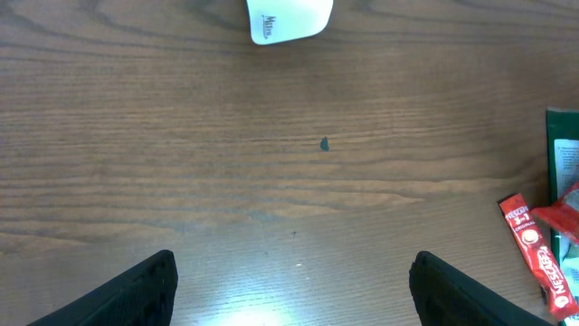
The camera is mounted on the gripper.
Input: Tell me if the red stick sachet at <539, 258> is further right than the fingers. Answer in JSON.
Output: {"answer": true}
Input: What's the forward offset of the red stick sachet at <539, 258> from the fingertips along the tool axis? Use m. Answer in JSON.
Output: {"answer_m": 0.197}
